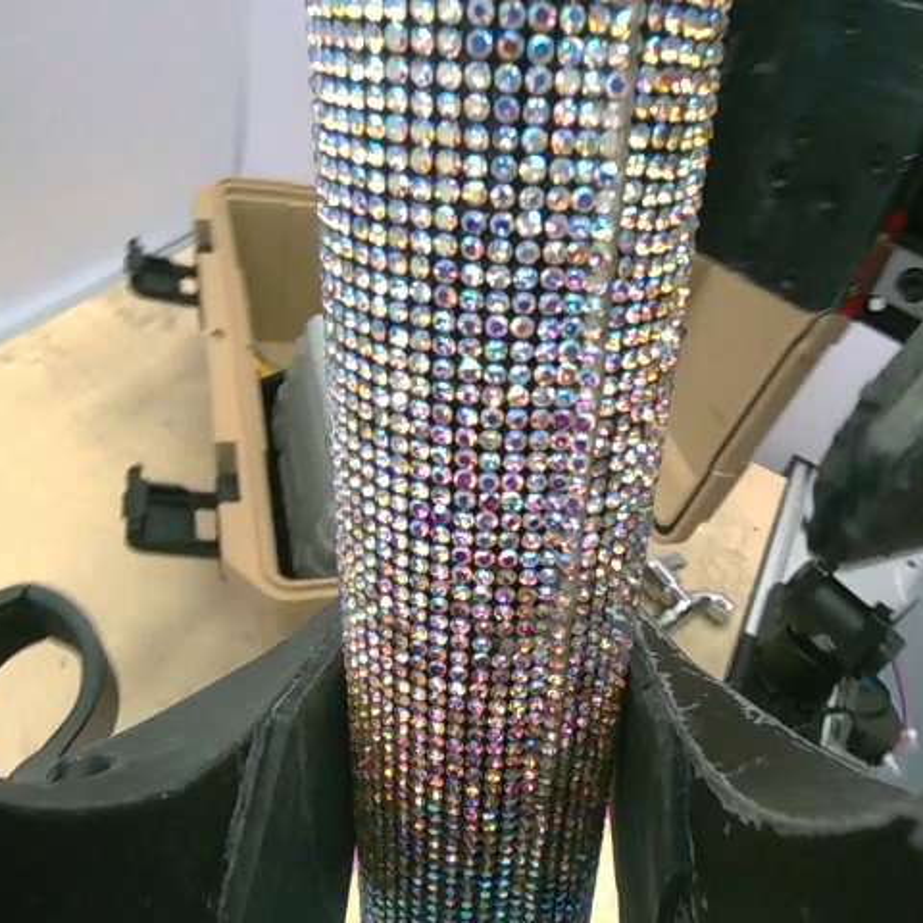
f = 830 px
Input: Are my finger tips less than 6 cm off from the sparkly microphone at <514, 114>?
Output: no
